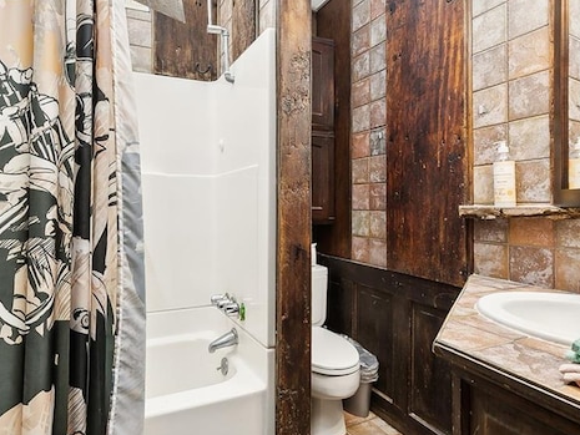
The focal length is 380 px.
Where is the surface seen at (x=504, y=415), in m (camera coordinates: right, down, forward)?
(0.41, 0.39, 0.80)

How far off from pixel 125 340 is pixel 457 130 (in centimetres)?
163

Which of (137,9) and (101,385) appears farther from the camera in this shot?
(137,9)

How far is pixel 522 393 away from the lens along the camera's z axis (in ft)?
2.35

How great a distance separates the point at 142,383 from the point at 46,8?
3.33 feet

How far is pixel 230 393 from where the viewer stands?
1511mm

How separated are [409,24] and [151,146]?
154 centimetres

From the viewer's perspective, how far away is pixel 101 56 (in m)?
0.97

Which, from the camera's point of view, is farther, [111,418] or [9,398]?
[111,418]

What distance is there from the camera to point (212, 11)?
2.51 meters

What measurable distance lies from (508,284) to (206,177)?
158 centimetres

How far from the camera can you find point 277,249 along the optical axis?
1.56 metres

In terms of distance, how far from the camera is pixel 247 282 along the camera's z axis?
1.76m

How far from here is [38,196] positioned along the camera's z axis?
0.84 metres

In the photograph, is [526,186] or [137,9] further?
[137,9]

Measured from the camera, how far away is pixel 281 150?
60.5 inches

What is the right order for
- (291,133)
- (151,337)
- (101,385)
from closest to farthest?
(101,385)
(291,133)
(151,337)

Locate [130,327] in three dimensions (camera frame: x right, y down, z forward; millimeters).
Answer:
(-452, 309, 1036)

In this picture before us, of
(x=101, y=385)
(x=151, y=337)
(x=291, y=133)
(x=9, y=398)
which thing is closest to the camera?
(x=9, y=398)

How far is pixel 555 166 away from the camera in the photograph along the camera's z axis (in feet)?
4.74

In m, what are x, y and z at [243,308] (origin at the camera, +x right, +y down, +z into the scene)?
(-0.23, 0.43, 1.80)

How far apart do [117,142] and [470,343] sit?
998mm

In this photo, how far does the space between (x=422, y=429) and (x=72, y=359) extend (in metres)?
1.75
